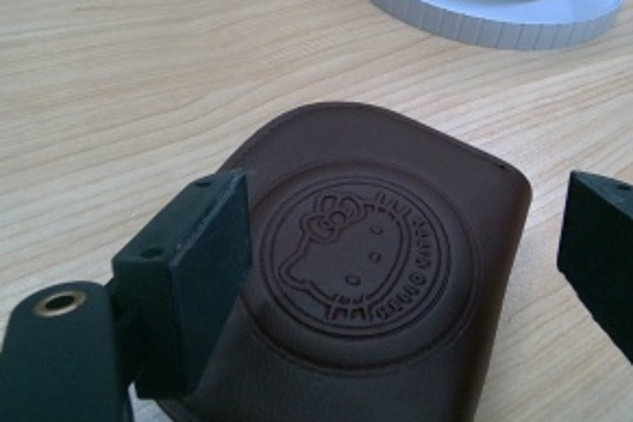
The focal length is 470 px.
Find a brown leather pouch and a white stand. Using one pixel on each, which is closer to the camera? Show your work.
Brown leather pouch: pixel (388, 209), depth ≈ 13.0 cm
White stand: pixel (555, 16), depth ≈ 24.9 cm
Depths: 13.0 < 24.9
Closer: brown leather pouch
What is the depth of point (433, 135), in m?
0.150
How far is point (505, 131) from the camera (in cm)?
20.2
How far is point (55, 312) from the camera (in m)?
0.064
